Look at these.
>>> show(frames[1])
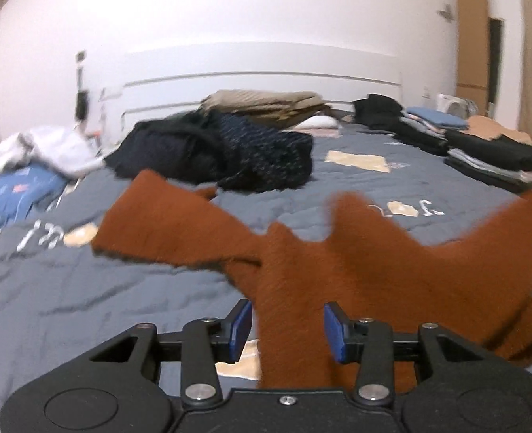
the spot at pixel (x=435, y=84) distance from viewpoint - 172 centimetres
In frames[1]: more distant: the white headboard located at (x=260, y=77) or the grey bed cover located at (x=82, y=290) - the white headboard
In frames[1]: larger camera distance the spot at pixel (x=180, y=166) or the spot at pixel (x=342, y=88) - the spot at pixel (x=342, y=88)
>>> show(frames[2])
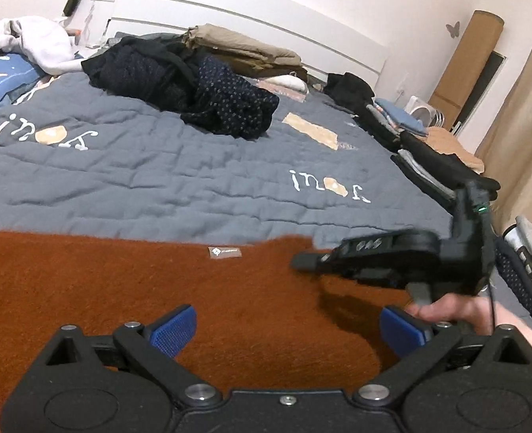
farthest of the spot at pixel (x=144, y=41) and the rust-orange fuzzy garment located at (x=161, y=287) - the spot at pixel (x=144, y=41)
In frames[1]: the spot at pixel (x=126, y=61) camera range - 142 centimetres
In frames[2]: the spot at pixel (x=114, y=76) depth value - 59 centimetres
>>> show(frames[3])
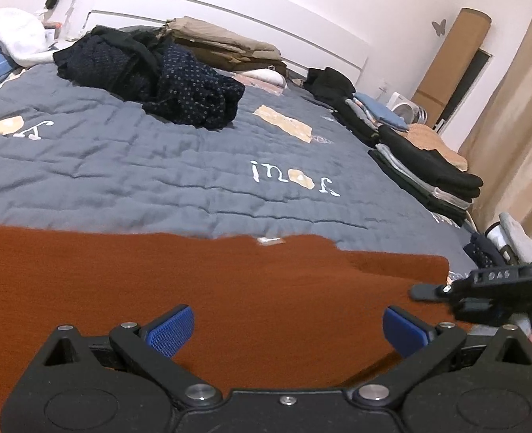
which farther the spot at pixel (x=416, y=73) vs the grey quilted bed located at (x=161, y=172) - the spot at pixel (x=416, y=73)
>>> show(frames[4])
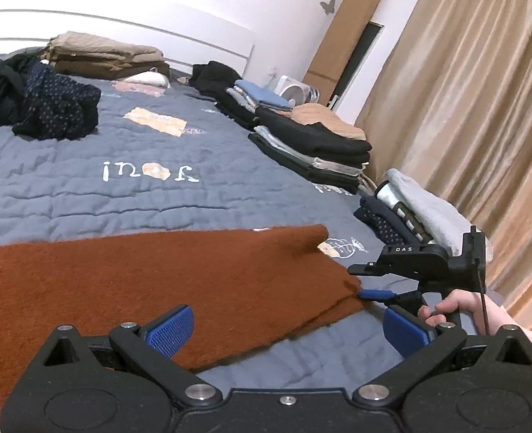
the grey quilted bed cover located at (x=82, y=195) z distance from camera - 37 centimetres
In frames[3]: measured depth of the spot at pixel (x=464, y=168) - 150 centimetres
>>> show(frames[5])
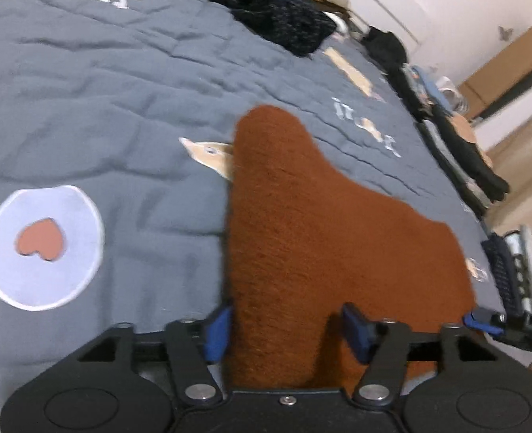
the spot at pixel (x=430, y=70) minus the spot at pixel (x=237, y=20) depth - 123 centimetres
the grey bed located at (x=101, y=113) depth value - 18 centimetres
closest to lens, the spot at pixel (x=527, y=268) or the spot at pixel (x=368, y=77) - the spot at pixel (x=527, y=268)
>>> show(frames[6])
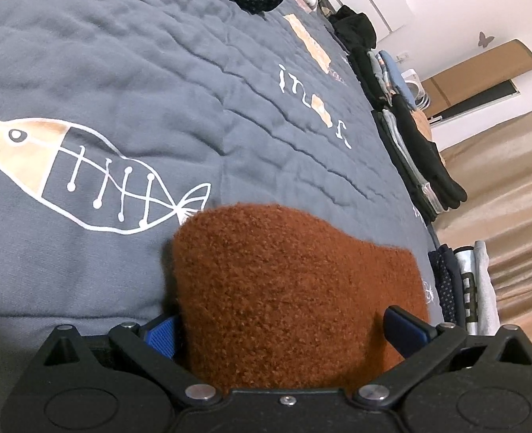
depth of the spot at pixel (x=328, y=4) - 128 centimetres
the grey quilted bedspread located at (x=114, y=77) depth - 14 centimetres
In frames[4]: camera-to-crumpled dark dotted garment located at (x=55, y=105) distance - 45 centimetres
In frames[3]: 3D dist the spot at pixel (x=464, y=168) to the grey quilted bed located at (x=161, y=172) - 176 centimetres
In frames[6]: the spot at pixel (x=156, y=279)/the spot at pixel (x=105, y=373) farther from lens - the spot at pixel (x=156, y=279)
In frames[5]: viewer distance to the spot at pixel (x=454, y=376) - 6 centimetres
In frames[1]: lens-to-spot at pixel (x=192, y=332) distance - 9 centimetres
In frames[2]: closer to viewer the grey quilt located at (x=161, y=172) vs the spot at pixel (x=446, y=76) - the grey quilt located at (x=161, y=172)
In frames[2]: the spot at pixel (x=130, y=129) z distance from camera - 49 centimetres
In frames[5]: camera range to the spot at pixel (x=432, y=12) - 134 centimetres
